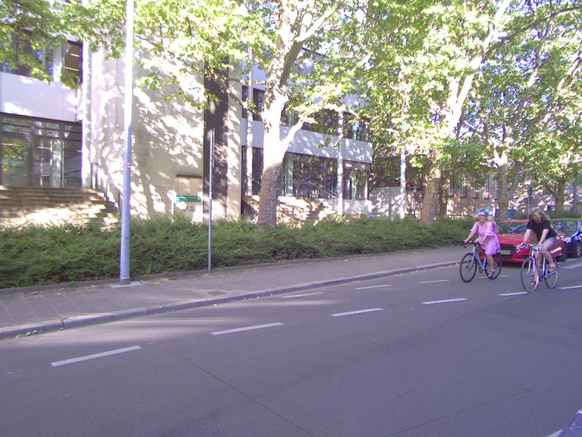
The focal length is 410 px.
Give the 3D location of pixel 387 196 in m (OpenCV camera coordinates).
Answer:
(10.38, -2.37, 44.70)

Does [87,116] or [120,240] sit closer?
[120,240]

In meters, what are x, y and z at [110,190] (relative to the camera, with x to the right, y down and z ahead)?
(-7.38, -1.11, 16.08)

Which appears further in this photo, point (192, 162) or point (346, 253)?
point (192, 162)

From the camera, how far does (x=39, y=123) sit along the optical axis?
70.2ft

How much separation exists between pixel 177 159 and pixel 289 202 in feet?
23.1

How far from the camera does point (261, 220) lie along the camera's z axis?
11457mm

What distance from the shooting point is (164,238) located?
9.50 m

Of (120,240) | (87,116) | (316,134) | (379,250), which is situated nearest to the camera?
(120,240)

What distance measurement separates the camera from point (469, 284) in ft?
29.9

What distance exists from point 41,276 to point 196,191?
36.8 feet

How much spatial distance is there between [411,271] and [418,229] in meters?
5.25

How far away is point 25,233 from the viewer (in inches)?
307

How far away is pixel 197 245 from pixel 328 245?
4641 millimetres

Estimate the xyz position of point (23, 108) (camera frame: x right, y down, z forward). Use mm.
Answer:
(-11979, -4714, 17343)

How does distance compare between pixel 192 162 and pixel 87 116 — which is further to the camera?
pixel 192 162

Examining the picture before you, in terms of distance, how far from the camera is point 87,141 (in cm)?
1567

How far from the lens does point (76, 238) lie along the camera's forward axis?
332 inches

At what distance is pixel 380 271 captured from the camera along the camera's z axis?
10.6 metres

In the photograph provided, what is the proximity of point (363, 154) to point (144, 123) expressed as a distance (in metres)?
21.7

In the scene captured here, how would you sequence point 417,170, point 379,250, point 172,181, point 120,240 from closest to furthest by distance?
1. point 120,240
2. point 379,250
3. point 172,181
4. point 417,170

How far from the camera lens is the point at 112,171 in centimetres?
1609

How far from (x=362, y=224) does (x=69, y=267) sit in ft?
35.2
